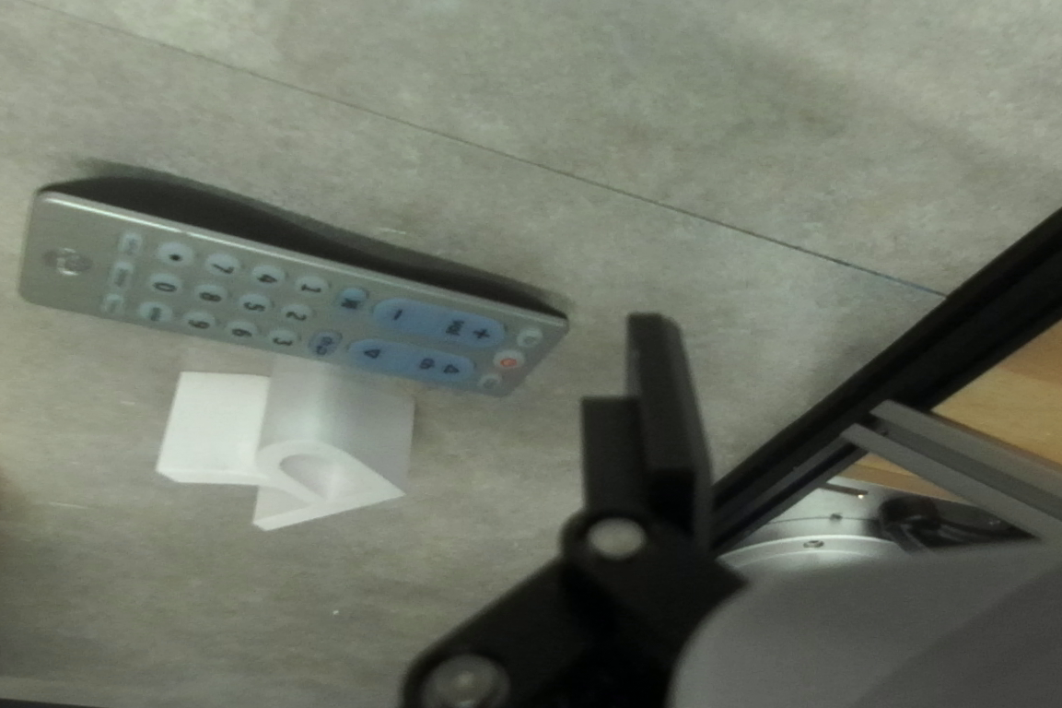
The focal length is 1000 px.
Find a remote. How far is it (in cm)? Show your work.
Pixel: (160, 254)
Endpoints: (28, 226), (559, 340)
Size in the image = sqrt((559 - 28)**2 + (340 - 226)**2) = 543 px
Real size ~ 14.9 cm
Depth = focal length * real size / size in the image = 1000 * 14.9 / 543 = 27.4 cm
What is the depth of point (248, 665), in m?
0.634
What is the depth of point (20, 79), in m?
0.250
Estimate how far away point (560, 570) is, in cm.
11.3
